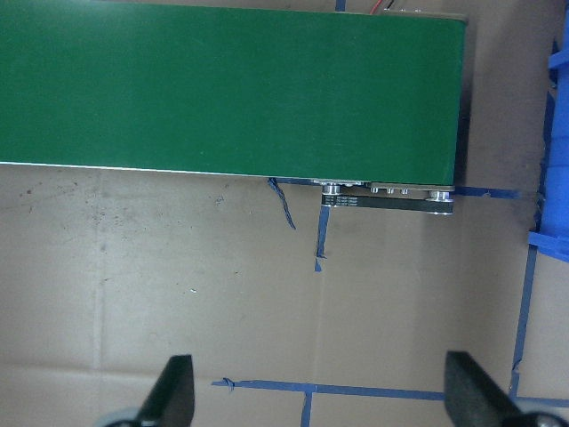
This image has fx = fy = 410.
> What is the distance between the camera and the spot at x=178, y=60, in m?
0.378 m
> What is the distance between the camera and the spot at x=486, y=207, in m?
0.461 m
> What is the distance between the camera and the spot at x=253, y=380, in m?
0.480 m
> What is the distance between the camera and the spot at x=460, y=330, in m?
0.474 m
